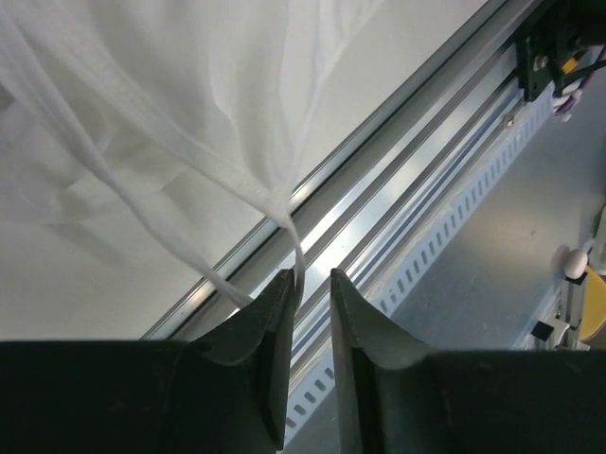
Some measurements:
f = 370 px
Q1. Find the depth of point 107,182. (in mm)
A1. Estimated at 133mm.

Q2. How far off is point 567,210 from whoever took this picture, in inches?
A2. 21.0in.

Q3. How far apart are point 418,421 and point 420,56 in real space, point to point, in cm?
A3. Approximately 24.1cm.

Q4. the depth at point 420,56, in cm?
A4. The camera is 23.3cm from point 420,56.

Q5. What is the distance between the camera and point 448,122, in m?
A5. Close to 0.275m.

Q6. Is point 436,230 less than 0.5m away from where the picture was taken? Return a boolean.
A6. true

